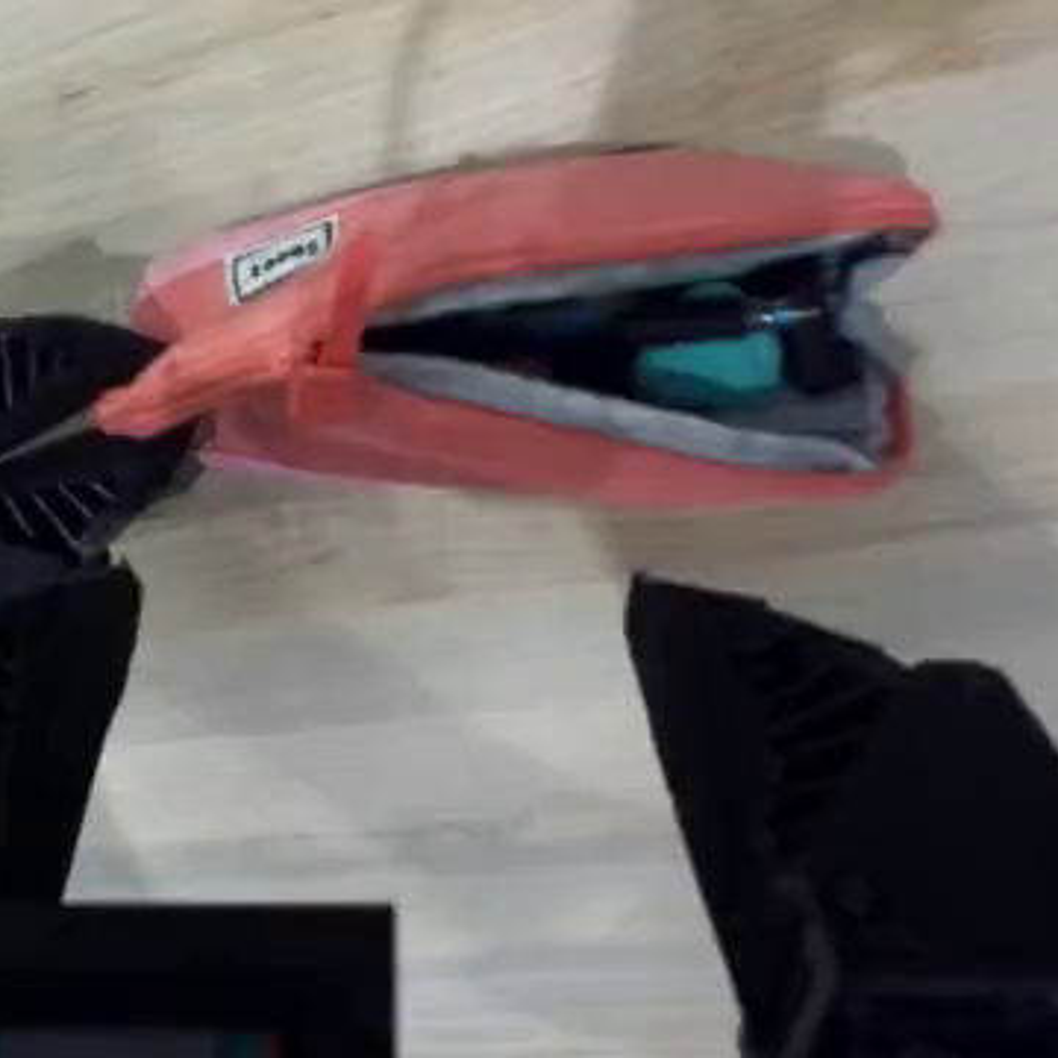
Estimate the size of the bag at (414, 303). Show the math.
Physical size: about 21.3 cm
Endpoints: (149, 276), (883, 351)
Size in pixels = sqrt((883 - 149)^2 + (351 - 276)^2) = 738 px
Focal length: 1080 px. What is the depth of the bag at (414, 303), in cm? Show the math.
Distance = focal length * physical size / size in pixels = 1080 * 21.3 / 738 = 31.2 cm
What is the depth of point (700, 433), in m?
0.27
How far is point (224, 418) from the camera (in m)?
0.32
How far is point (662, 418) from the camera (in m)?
0.27
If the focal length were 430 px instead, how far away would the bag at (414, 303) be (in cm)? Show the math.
Distance = focal length * physical size / size in pixels = 430 * 21.3 / 738 = 12.4 cm
